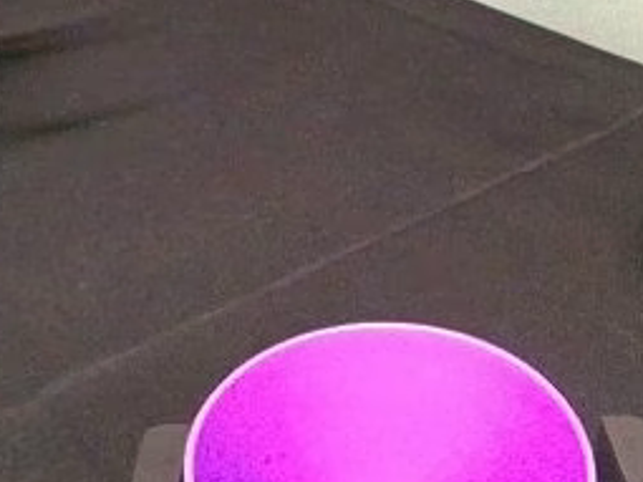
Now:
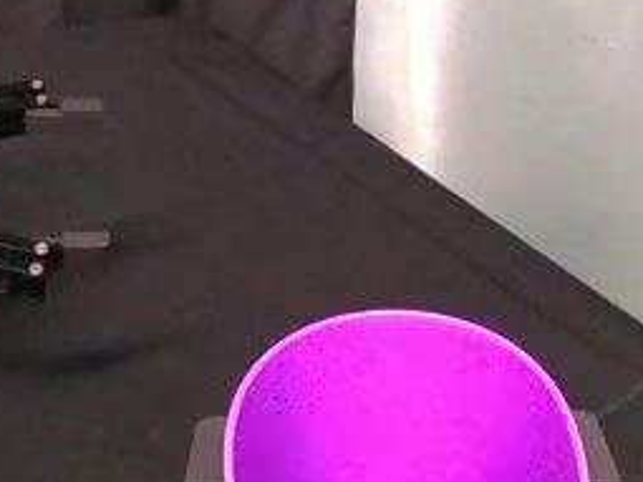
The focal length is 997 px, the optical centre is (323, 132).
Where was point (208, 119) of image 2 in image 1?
out of view
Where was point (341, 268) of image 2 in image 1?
[314, 43]
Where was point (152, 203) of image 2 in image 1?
[107, 8]
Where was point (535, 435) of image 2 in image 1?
on the gripper
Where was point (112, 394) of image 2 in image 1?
[75, 151]
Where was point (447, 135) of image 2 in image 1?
hidden
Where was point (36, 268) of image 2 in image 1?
out of view
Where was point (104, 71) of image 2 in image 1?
out of view
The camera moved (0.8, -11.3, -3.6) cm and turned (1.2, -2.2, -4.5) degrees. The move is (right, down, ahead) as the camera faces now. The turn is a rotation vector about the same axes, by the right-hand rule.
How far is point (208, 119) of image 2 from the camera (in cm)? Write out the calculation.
Same point in image 1: out of view, so can't triangulate
Depth by eye ≈ 73.0 cm
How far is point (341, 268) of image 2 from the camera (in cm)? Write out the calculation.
Same point in image 1: (314, 43)
Lens distortion: small
Without the rotation = (314, 43) rotated by (-1.2, 2.2, 4.5) degrees = (358, 65)
Disparity in y = 65 - 268 = -203 px
Pixels from centre = 65 - 132 = -67 px
Depth = (focal length * move down - pixels from centre * move ahead) / disparity = (997 * (-11.3) - (-67) * (-3.6)) / (-203) = (-11266.1 - 241.2) / (-203) = -11507.3 / (-203) = 56.7 cm
